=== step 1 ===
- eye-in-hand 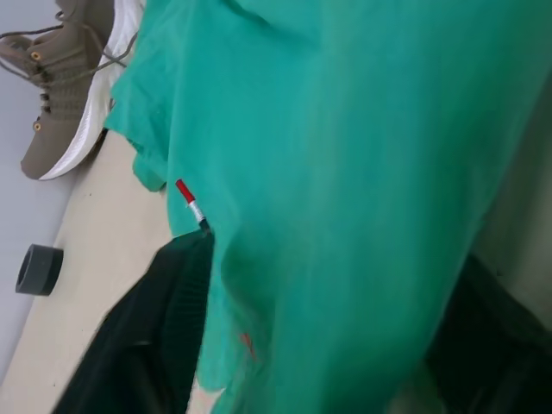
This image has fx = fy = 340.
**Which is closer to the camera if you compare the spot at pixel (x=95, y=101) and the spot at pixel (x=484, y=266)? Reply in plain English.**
When the spot at pixel (x=95, y=101) and the spot at pixel (x=484, y=266) are compared by distance to the camera, the closer is the spot at pixel (x=484, y=266).

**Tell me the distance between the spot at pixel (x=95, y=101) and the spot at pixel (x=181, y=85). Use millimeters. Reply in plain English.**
The spot at pixel (x=95, y=101) and the spot at pixel (x=181, y=85) are 316 mm apart.

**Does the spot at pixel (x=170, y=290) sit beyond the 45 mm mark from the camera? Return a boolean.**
True

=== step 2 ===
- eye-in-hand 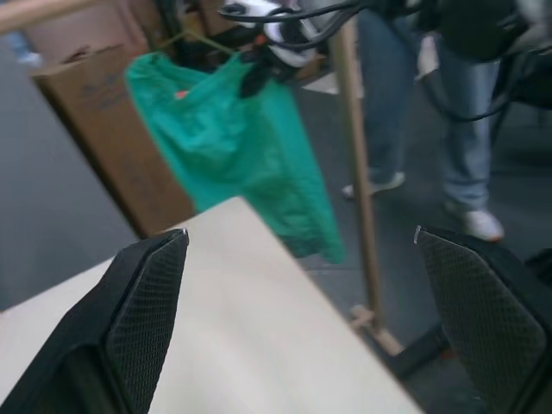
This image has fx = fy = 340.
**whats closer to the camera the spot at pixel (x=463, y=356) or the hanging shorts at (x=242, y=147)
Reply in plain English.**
Comparing the spot at pixel (x=463, y=356) and the hanging shorts at (x=242, y=147), the smaller distance from the camera belongs to the spot at pixel (x=463, y=356).

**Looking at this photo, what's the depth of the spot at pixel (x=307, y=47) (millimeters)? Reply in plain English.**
The camera depth at the spot at pixel (x=307, y=47) is 362 mm.

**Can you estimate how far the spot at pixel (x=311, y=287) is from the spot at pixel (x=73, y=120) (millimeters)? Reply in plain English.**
distance from the spot at pixel (x=73, y=120) to the spot at pixel (x=311, y=287) is roughly 876 mm

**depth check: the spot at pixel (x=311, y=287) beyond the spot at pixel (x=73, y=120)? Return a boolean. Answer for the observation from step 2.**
False

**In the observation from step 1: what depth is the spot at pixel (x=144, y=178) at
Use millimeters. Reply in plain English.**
The range from the camera to the spot at pixel (x=144, y=178) is 251 mm.

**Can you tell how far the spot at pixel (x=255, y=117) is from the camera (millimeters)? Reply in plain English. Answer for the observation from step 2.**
The distance from the camera to the spot at pixel (x=255, y=117) is 495 mm.

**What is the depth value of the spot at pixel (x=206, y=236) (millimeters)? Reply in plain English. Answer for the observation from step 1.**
The estimated depth of the spot at pixel (x=206, y=236) from the camera is 92 mm.

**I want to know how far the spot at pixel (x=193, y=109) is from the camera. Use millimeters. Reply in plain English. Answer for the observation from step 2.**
By my estimate, the spot at pixel (x=193, y=109) is 519 mm from the camera.

